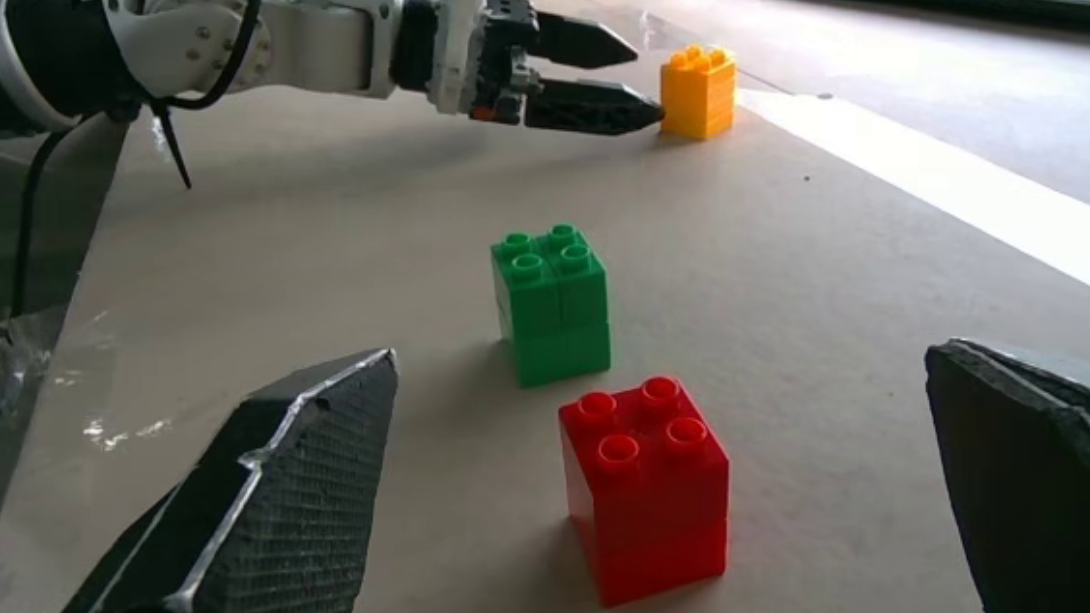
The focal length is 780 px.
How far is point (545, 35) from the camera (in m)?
0.410
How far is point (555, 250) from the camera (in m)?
0.249
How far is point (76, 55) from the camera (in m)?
0.349
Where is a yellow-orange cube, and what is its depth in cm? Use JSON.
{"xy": [698, 76], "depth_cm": 40.6}
